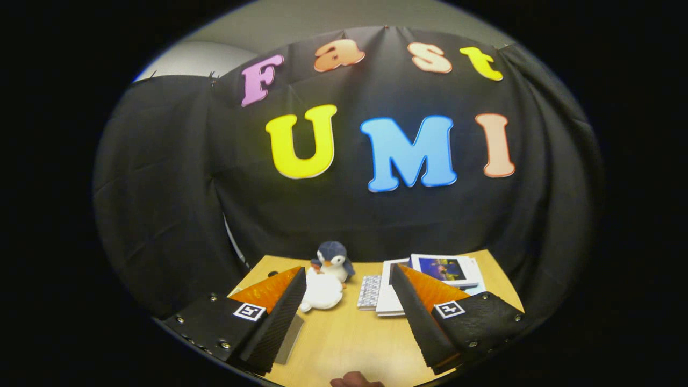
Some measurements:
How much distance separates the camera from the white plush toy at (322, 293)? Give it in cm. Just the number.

48.2

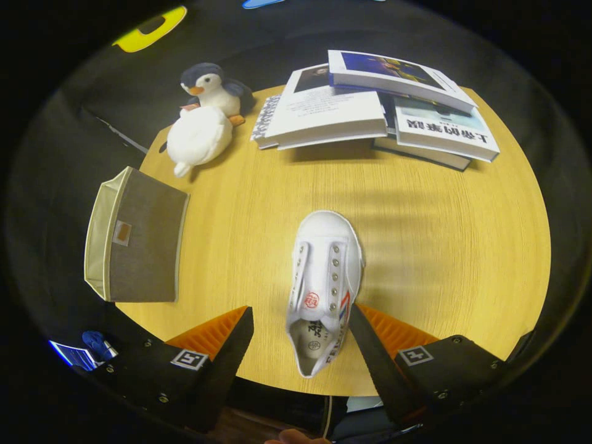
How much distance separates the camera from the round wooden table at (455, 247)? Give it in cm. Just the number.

20.9

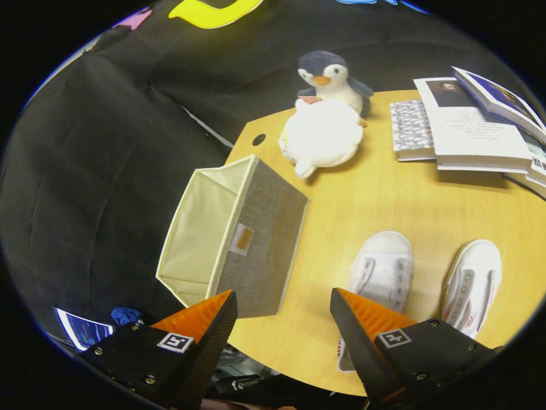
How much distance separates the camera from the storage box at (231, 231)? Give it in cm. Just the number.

23.6

